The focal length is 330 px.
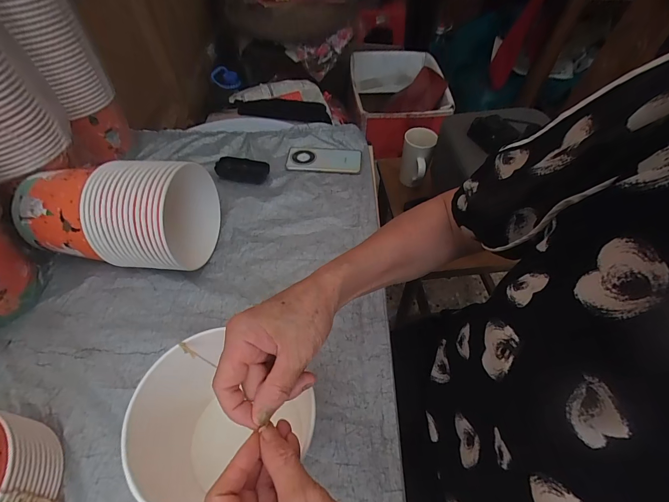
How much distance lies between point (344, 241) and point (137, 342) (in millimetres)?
355

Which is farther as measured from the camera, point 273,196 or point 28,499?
point 273,196

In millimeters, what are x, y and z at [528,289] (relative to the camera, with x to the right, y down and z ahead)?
(162, 32, 275)

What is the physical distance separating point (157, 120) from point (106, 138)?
0.61 meters

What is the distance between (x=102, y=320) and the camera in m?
0.49

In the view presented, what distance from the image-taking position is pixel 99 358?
45.1 centimetres

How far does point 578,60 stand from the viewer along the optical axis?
1.69m

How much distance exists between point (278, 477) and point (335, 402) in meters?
0.21

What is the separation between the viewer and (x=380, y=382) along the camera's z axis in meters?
0.44

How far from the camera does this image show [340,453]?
391mm

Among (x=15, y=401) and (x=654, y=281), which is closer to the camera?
(x=654, y=281)

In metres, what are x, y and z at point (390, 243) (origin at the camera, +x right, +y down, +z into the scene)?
(0.060, -0.008, 0.352)

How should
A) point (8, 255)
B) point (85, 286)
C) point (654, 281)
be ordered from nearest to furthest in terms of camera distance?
point (654, 281) → point (8, 255) → point (85, 286)

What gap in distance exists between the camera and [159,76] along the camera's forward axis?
1046 millimetres

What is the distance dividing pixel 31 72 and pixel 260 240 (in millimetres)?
400

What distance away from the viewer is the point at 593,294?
22.2 cm

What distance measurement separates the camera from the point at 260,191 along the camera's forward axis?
0.66 meters

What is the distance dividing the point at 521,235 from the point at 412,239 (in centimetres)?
10.6

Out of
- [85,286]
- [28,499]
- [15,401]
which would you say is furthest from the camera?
[85,286]

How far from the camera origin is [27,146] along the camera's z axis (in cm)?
47.3

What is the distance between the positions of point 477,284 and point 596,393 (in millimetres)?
1126

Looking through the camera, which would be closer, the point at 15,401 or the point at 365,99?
the point at 15,401

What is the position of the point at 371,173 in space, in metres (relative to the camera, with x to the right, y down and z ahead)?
(0.081, -0.169, 0.716)
